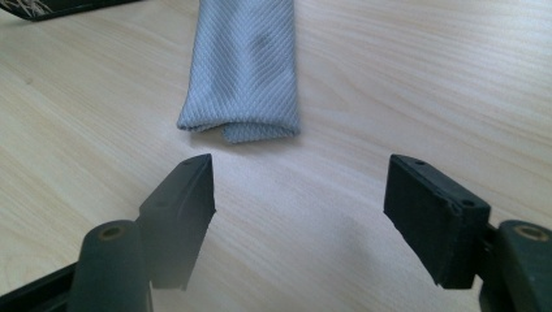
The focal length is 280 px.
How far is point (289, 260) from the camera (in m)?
0.13
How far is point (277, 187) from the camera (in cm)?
15.0
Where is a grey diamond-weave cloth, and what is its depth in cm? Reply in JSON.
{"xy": [242, 90], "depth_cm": 15.9}
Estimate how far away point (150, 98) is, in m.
0.18
